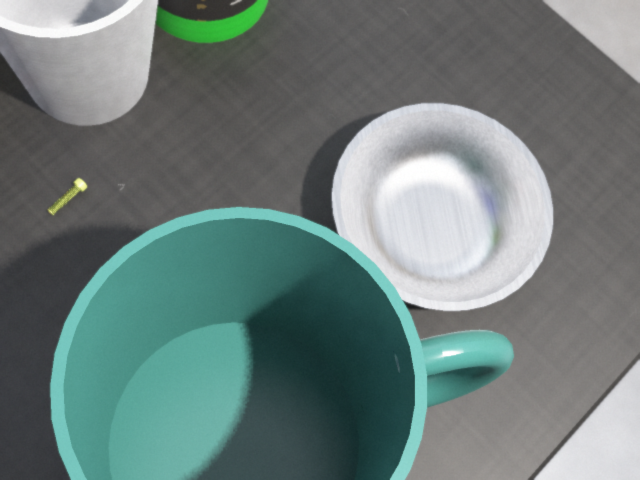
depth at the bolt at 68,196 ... 14 inches
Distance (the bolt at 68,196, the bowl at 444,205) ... 5 inches
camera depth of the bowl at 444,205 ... 14 inches
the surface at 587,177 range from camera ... 15 inches
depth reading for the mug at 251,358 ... 13 inches
